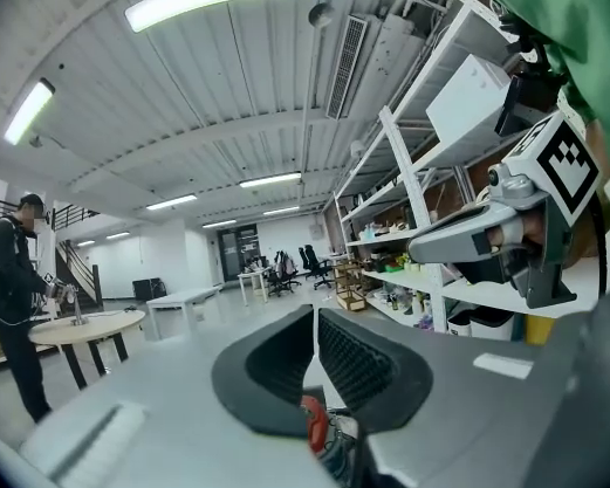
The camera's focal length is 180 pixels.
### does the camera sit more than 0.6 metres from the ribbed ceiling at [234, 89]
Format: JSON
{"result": true}

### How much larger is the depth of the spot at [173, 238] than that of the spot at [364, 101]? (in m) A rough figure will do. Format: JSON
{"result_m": 3.2}

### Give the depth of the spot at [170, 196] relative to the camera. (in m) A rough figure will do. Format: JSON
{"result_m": 3.6}

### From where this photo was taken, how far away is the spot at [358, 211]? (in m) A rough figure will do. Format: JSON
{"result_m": 2.2}

